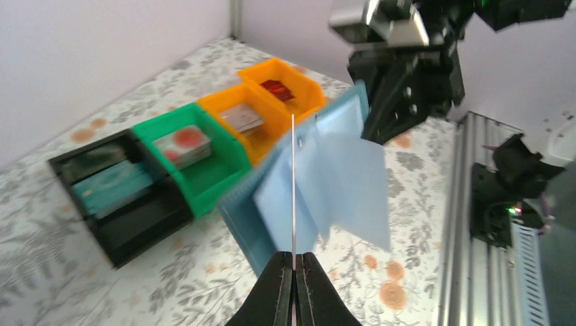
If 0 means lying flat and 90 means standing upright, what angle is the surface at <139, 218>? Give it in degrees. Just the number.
0

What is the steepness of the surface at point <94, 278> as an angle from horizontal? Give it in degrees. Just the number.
0

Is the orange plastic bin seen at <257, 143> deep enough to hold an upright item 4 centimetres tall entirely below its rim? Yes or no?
yes

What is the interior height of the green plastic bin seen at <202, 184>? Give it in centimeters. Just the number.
8

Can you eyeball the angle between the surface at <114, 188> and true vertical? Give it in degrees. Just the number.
86

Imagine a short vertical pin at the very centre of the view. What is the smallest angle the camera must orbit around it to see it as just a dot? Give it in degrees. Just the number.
42

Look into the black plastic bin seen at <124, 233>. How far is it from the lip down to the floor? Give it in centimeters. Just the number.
8

